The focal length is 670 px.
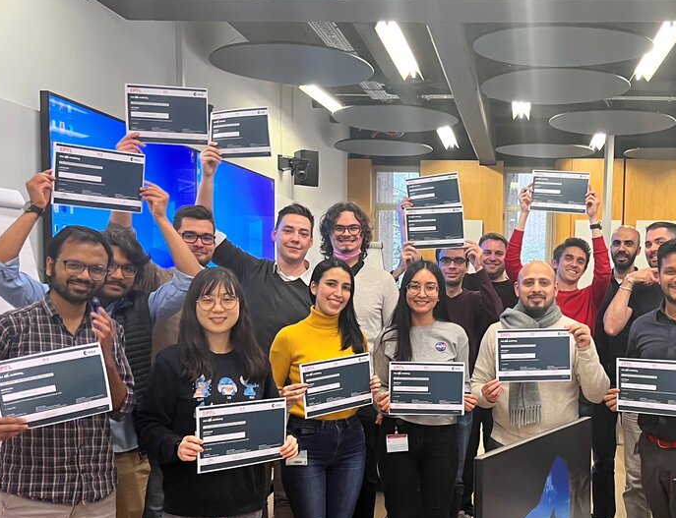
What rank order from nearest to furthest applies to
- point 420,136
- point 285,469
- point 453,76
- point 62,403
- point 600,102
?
point 62,403 < point 285,469 < point 453,76 < point 600,102 < point 420,136

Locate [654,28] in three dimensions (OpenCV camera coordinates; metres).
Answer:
(2.37, -1.73, 4.95)

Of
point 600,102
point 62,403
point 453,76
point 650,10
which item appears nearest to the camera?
point 62,403

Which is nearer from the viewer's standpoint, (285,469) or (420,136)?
(285,469)

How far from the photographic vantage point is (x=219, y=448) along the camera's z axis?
2.07 metres

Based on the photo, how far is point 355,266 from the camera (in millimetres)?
3139

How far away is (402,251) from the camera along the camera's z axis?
10.7 feet

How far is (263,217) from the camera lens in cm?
620

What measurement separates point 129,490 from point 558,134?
746cm

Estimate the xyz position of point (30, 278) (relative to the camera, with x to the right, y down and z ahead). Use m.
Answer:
(-1.18, 0.08, 2.59)

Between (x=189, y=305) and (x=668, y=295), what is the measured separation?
1996 mm

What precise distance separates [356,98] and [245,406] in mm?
5893

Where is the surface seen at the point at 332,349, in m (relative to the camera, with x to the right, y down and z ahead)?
(-0.02, 0.35, 2.60)

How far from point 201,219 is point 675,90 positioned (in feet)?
19.0

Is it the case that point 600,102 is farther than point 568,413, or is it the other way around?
point 600,102

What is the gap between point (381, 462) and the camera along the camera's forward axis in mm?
2644

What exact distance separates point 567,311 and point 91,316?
250 cm

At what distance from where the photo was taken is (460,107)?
6.03 meters

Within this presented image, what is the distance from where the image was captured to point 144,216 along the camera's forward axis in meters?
4.09

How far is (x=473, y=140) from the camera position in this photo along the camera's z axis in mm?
7386

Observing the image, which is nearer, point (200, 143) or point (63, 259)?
point (63, 259)

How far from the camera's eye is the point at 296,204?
319 centimetres

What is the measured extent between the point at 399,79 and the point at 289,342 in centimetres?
432
